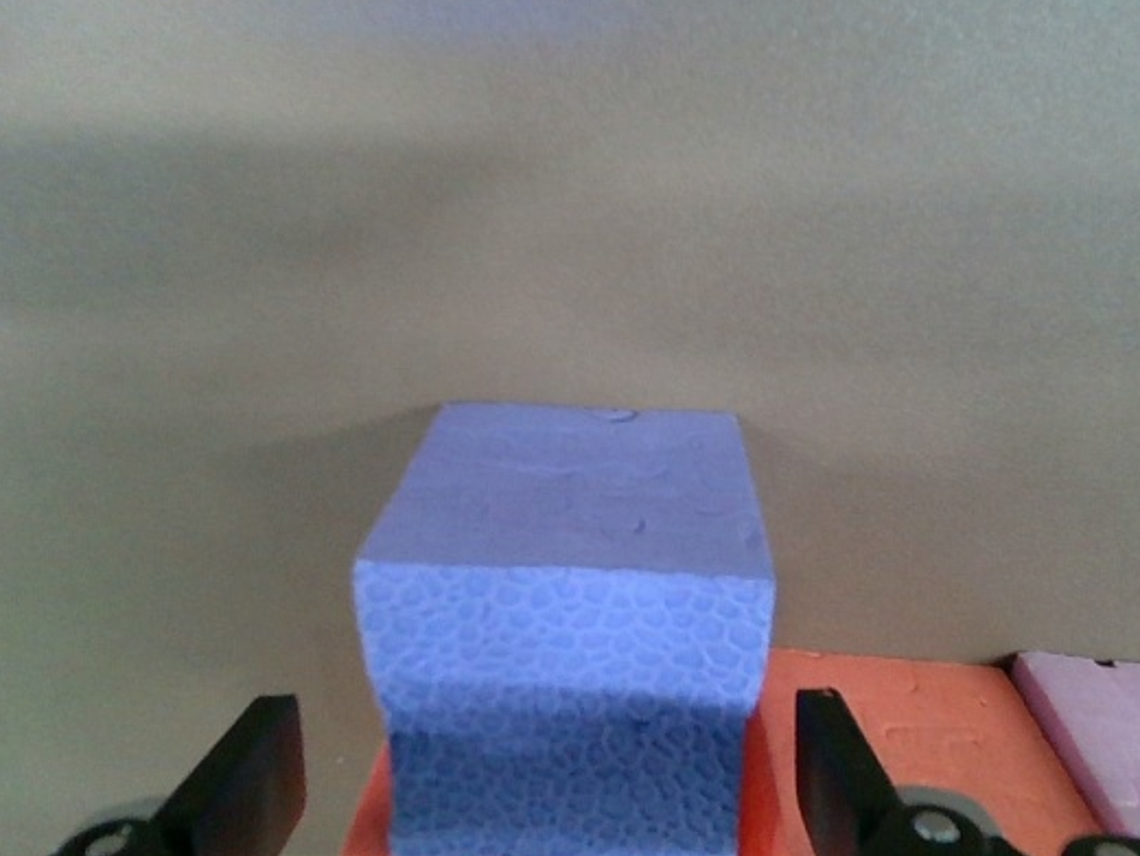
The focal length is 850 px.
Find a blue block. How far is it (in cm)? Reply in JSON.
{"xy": [565, 587], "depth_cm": 11.8}
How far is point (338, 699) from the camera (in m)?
0.204
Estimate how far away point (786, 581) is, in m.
0.186
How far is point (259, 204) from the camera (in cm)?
16.0
